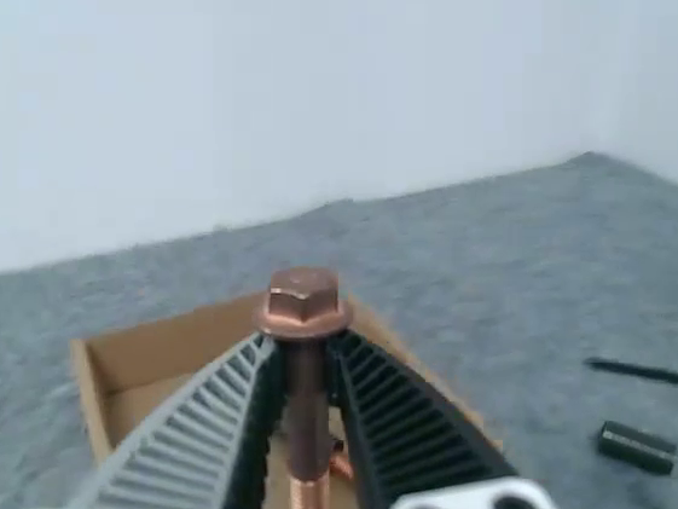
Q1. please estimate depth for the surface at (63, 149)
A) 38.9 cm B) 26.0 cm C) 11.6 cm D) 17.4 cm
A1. A)

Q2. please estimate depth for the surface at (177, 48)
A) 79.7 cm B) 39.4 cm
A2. B)

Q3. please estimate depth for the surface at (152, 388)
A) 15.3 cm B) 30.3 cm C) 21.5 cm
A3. B)

